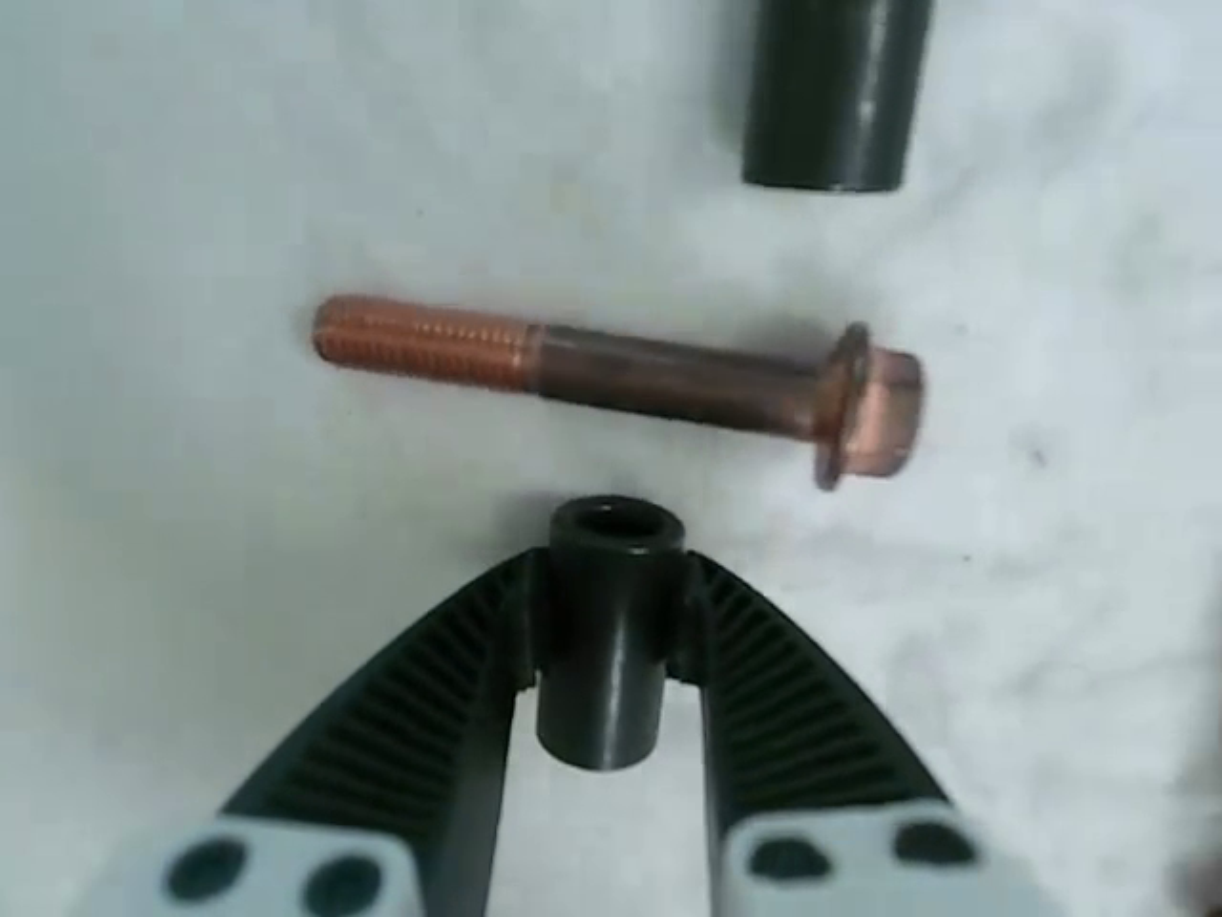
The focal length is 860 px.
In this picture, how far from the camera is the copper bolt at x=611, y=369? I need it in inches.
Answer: About 4.9 inches.
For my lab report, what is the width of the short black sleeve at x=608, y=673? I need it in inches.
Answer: Probably around 0.7 inches.
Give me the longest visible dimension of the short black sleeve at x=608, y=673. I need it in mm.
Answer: About 42 millimetres.
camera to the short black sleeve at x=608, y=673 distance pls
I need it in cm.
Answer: The depth is 12.5 centimetres.
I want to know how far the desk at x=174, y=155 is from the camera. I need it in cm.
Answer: I'd estimate 12.4 centimetres.
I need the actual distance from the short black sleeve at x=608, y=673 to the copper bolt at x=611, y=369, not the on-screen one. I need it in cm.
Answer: Approximately 4.4 centimetres.
